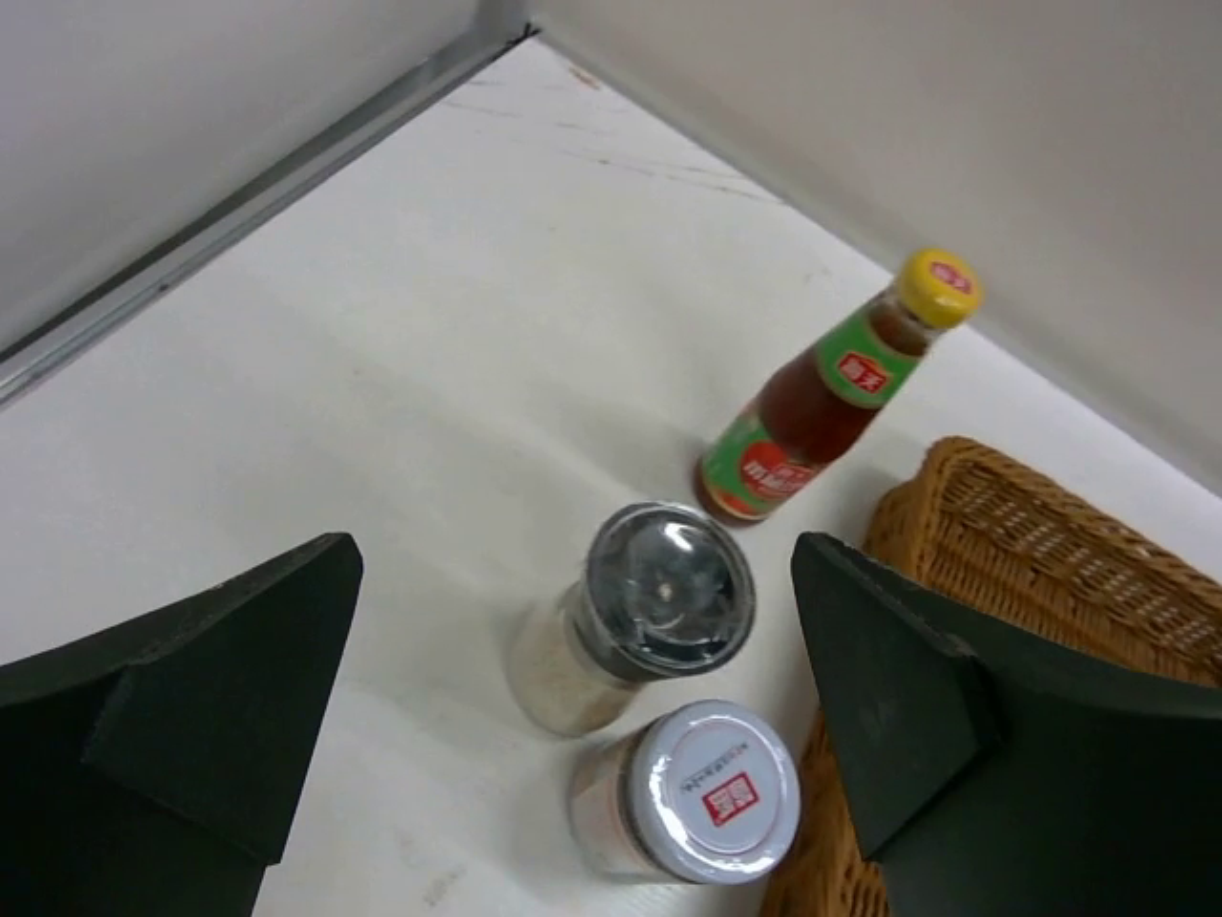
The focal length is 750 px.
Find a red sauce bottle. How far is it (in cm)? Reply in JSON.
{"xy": [825, 396], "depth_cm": 33.5}
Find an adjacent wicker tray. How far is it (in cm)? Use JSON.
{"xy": [982, 530], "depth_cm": 47.1}
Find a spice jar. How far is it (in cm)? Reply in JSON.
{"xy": [659, 606], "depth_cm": 24.8}
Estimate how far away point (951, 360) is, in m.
0.57
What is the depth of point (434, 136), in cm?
50.8
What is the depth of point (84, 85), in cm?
35.3
